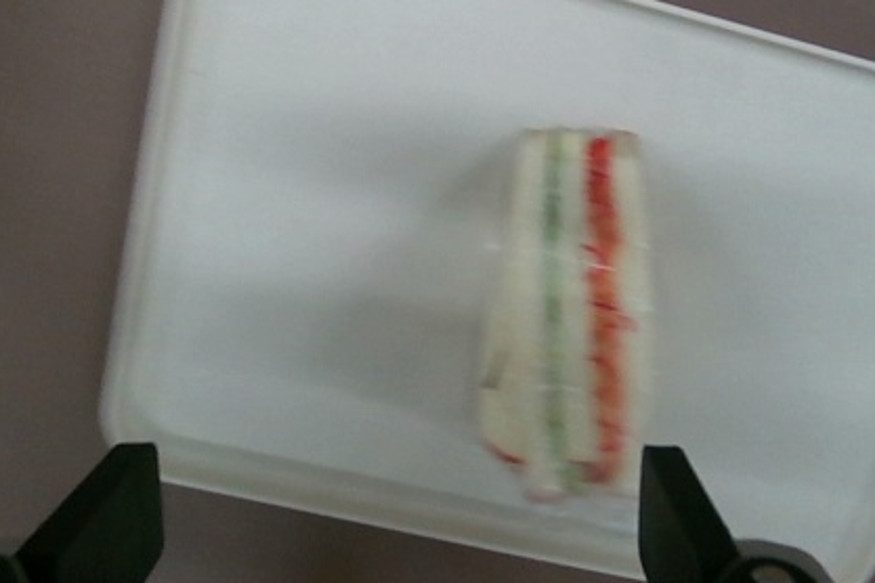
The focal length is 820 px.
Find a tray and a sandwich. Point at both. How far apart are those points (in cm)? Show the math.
Tray: pixel (315, 164), depth ≈ 34.9 cm
Sandwich: pixel (571, 311), depth ≈ 30.2 cm
Difference in the image plane ≈ 11.8 cm
Depth difference = 34.9 - 30.2 = 4.7 cm
Straight-line distance = sqrt(difference in the image plane^2 + depth difference^2) = sqrt(11.8^2 + 4.7^2) = 12.7 cm
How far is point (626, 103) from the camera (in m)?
0.34
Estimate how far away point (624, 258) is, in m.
0.31
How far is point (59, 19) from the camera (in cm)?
33.2
